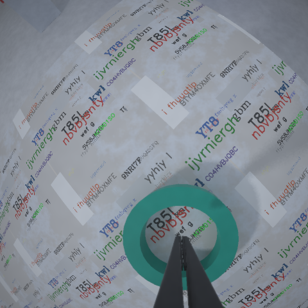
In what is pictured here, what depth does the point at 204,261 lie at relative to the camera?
0.17m

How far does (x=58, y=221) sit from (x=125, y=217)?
95mm

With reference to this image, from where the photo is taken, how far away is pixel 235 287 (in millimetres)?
165

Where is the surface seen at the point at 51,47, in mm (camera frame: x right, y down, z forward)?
(-792, -796, 1107)

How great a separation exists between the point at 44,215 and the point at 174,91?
0.745 ft

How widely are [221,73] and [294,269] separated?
0.831 ft

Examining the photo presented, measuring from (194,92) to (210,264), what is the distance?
175 mm

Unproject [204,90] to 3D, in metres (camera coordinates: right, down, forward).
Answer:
(0.053, -0.068, 0.185)

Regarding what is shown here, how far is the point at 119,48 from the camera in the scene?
207 mm

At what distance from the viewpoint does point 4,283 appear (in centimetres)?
23.4

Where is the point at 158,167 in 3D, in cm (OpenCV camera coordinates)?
(0.5, 1.3, 18.9)

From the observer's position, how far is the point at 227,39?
0.602 ft

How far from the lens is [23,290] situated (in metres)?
0.22

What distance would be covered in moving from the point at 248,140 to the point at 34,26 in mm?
1712

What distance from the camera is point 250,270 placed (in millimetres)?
163

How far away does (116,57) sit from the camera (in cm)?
20.7

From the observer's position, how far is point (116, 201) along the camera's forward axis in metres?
0.20

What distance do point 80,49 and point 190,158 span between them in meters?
0.21
